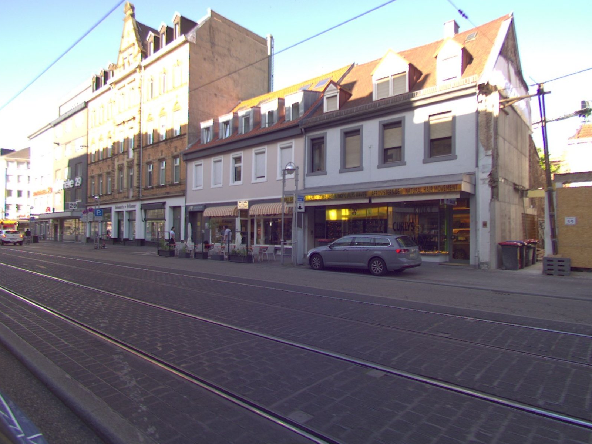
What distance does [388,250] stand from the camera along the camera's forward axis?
1285 cm

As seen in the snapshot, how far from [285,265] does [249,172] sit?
29.3 feet

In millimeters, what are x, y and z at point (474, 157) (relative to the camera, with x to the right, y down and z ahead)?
(7242, -2557, 14973)

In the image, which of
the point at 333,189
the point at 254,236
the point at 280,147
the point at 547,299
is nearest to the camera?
the point at 547,299

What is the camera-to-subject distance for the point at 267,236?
24.5 m

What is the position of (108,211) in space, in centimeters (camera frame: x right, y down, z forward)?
(-1949, -104, 3858)

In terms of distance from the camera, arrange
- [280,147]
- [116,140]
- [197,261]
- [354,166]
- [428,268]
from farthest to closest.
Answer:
1. [116,140]
2. [280,147]
3. [197,261]
4. [354,166]
5. [428,268]

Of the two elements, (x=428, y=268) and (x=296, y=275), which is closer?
(x=296, y=275)

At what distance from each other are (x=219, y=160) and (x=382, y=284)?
721 inches

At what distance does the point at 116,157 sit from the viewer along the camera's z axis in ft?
123

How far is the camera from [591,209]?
12.4 metres

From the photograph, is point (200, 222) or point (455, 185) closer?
point (455, 185)

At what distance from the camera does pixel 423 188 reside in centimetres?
1452

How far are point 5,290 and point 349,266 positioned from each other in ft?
33.8

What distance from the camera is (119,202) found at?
36304mm

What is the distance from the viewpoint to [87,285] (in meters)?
9.70

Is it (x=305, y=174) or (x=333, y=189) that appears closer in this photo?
(x=333, y=189)

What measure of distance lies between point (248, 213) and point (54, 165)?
40.2m

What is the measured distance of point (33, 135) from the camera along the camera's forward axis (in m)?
60.4

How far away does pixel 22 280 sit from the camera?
10.8 m

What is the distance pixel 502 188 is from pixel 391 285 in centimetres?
767

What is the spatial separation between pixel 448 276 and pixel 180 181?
2276 centimetres

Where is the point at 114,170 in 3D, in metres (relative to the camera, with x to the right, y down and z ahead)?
(-18.64, -5.12, 37.88)
